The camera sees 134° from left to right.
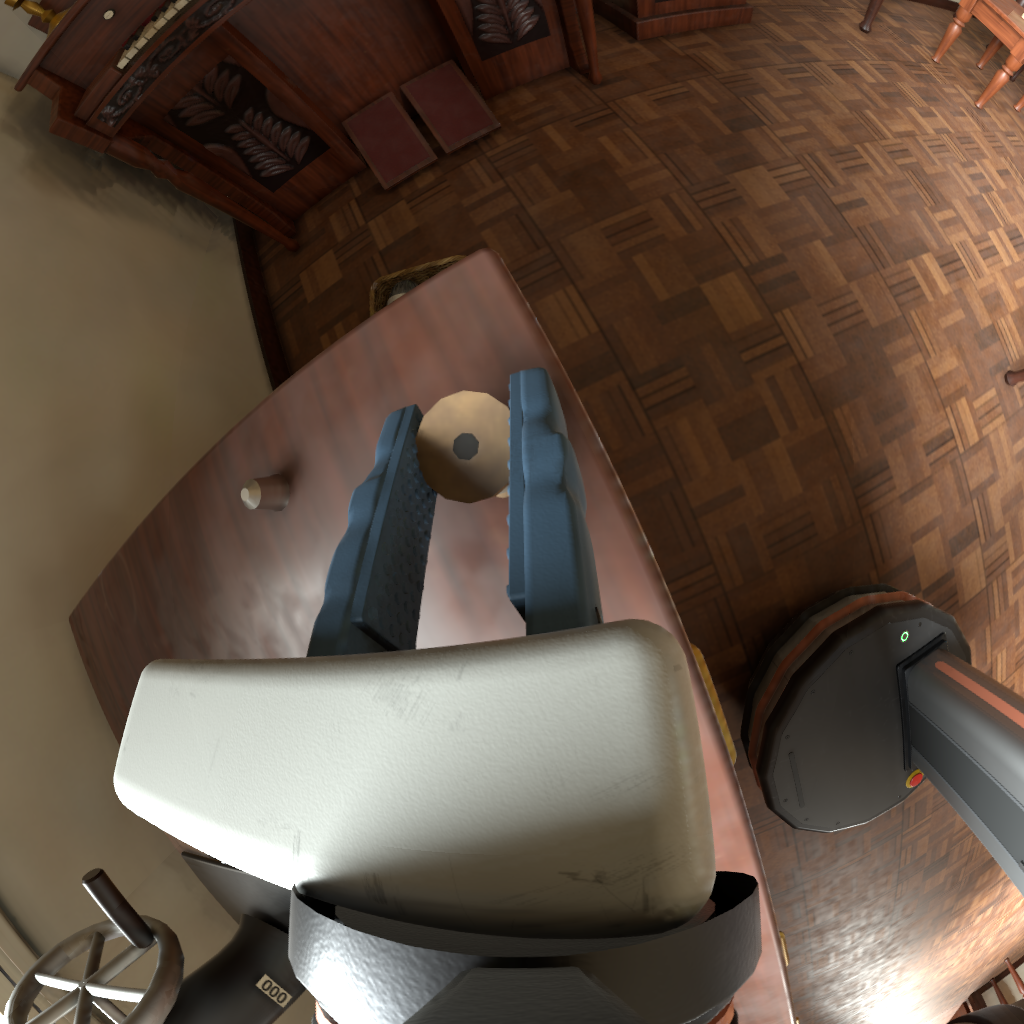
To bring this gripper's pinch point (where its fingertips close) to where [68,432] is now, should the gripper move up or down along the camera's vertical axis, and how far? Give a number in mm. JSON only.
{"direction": "up", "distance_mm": 81}

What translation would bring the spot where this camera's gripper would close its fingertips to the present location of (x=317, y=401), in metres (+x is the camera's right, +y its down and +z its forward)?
(-0.093, -0.018, 0.053)

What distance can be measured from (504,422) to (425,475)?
28 millimetres

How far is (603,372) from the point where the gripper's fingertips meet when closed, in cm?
75.6

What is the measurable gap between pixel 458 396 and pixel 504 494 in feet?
0.156

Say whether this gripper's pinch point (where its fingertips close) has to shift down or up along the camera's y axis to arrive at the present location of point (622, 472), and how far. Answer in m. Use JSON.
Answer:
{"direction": "up", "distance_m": 0.043}

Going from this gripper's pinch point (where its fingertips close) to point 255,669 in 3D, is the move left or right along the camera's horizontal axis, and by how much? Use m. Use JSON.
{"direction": "left", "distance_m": 0.050}

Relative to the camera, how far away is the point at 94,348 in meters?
0.455

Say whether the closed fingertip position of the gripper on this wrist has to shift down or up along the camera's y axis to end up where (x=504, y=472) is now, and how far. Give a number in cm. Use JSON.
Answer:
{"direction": "down", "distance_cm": 2.3}

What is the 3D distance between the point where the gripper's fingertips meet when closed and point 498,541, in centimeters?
5.9

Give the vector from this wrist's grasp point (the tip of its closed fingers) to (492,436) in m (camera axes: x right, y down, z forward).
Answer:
(-0.008, 0.013, -0.014)

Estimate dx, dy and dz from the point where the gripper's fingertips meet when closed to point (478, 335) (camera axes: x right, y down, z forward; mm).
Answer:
(-16, -37, 33)

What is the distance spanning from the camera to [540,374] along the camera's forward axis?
119 millimetres

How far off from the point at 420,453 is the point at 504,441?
0.025 m

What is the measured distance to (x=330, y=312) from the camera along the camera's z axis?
96.2 centimetres

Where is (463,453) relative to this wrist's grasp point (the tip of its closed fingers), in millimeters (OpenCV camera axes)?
(-16, 18, -12)

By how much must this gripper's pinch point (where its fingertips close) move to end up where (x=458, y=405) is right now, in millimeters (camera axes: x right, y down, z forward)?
(-17, 4, -12)

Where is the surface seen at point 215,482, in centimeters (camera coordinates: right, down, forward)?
(-16.7, -1.7, 20.6)

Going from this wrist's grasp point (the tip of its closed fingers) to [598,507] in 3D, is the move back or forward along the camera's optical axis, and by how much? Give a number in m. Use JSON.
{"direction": "forward", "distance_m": 0.027}

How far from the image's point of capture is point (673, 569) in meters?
0.821
